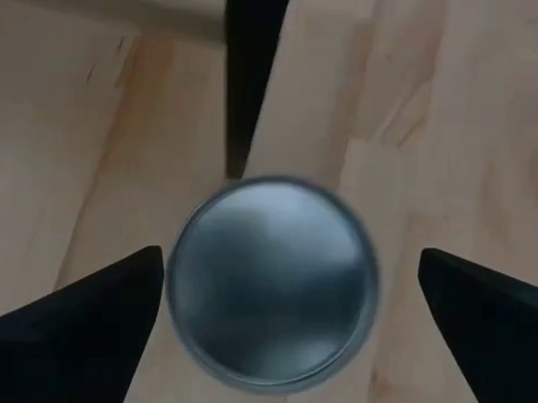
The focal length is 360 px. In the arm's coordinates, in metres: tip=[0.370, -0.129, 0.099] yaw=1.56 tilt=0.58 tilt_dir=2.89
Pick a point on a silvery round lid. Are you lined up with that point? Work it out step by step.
Silvery round lid: pixel (271, 274)
Spot straight below the gripper: (292, 268)
Gap right in the picture ≈ -0.007 m
Gap up in the picture ≈ -0.002 m
Picture right, in the arm's axes = (cos(yaw), sin(yaw)) = (cos(1.56), sin(1.56)) = (0.011, 1.000)
Picture up, in the arm's axes = (-sin(yaw), cos(yaw)) = (-1.000, 0.011)
Move = gap right * picture right + gap up * picture up = -0.007 * (0.011, 1.000) + (-0.002) * (-1.000, 0.011) = (0.002, -0.007) m
New position = tip + move = (0.370, -0.129) + (0.002, -0.007) = (0.372, -0.136) m
Length of the move = sqrt(0.002^2 + (-0.007)^2) = 0.007 m
Lined up (within 0.02 m)? 0.007 < 0.02, so yes
